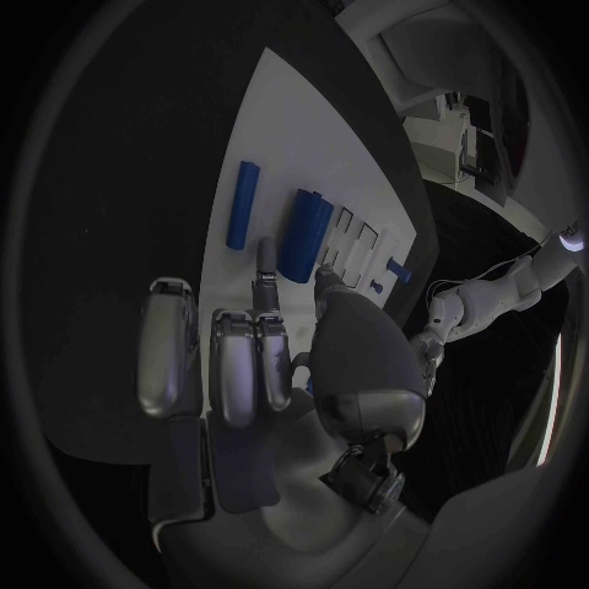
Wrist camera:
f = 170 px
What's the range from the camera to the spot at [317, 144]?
4.8 inches
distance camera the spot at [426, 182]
37.2 inches
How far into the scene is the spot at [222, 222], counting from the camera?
4.5 inches
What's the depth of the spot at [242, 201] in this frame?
4.0 inches
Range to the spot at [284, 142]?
4.3 inches
